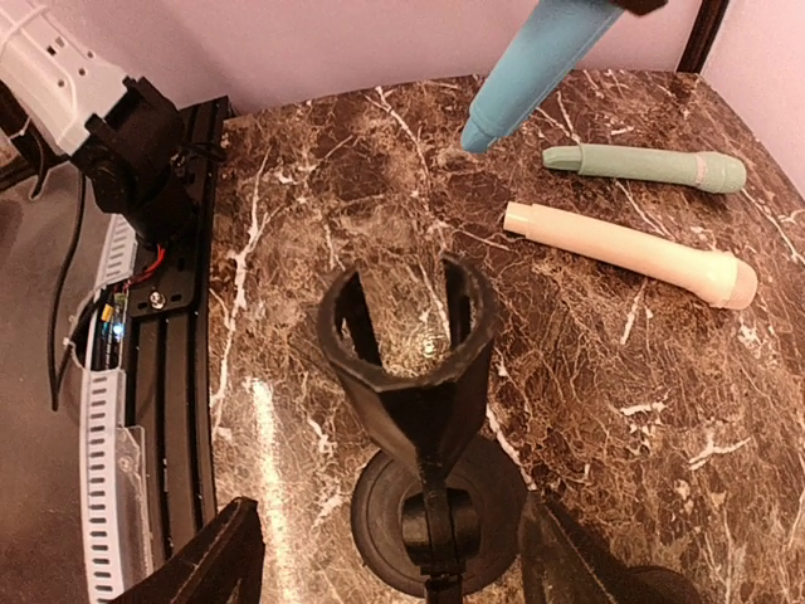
### To slip past the beige microphone at (722,279) without contact, should the gripper travel along the left or right part of the frame?
Left

### In standard image coordinates, where y grows downward, which of the beige microphone at (722,279) or the green microphone at (708,170) has the smaller y value?
The green microphone

### Would shifting the gripper to the right, as the camera sees it, shrink its sideways misalignment with the beige microphone at (722,279)?
Yes

### If the gripper moves left in the camera's view, relative to the green microphone at (708,170) is it heading away from it or toward it?
Away from it

